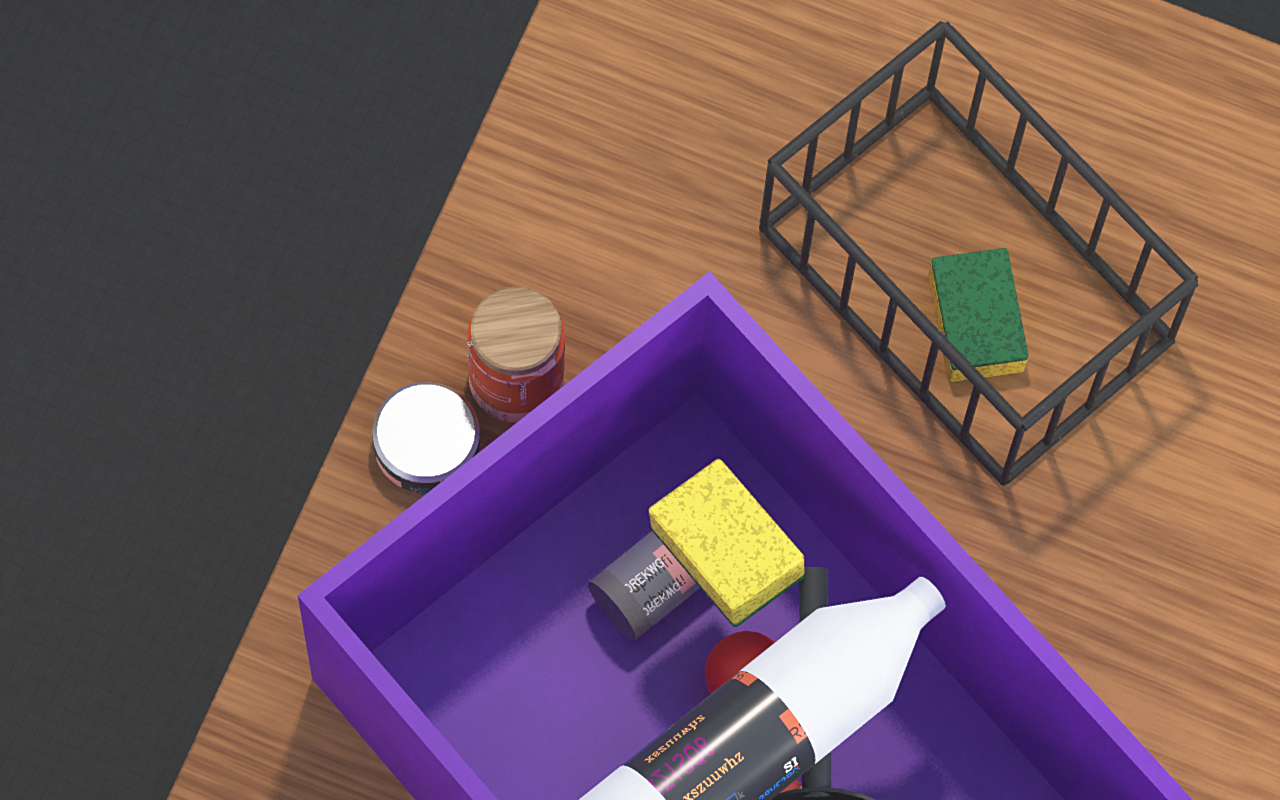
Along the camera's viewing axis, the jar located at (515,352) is 327 cm out.
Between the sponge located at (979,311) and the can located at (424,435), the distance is 46 cm.
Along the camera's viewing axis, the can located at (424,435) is 333 cm out.
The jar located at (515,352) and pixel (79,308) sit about 119 cm from each other.
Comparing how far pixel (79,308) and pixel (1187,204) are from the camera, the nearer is pixel (1187,204).
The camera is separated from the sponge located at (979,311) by 338 cm.
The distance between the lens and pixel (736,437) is 337 cm.
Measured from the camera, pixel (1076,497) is 337 cm away.
